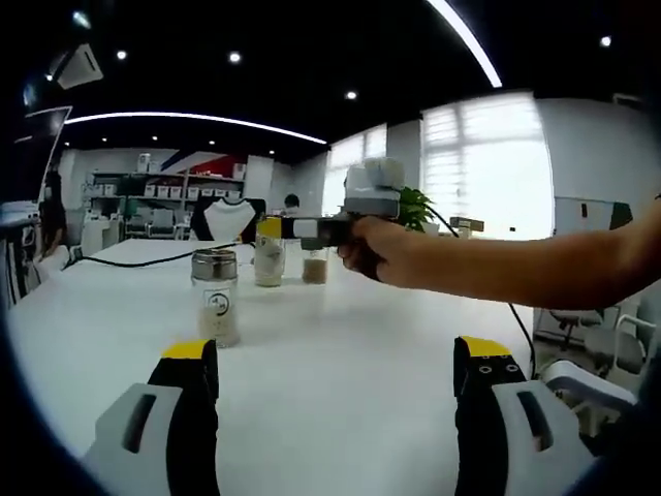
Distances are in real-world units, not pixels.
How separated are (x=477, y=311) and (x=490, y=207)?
2.16m

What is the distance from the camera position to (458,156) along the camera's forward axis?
2.14 meters

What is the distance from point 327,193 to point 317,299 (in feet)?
13.62

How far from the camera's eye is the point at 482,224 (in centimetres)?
152.9

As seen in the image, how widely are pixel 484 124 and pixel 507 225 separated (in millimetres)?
1202

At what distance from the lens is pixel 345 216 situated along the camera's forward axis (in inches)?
9.35

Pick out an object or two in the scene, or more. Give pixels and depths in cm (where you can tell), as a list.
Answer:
- smaller bottle (315, 266): 43.0 cm
- black cable (137, 265)
- seasoning bottle (270, 259): 36.9 cm
- white desk (342, 362): 17.6 cm
- upright jar (216, 300): 15.9 cm

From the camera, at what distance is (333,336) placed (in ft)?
0.74

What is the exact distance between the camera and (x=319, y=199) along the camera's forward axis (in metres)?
4.54

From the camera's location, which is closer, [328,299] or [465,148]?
[328,299]

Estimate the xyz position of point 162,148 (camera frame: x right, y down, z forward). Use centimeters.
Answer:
(-411.2, -231.5, 347.7)

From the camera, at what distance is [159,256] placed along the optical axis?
1.538 feet

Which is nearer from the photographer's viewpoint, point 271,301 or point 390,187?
point 390,187

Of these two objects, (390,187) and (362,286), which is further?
(362,286)

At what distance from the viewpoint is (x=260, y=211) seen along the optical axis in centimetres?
117.6

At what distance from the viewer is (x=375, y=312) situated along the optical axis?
12.10 inches

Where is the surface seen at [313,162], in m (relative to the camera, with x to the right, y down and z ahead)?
(-0.548, -1.955, 4.793)

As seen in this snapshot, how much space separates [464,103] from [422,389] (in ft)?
9.93
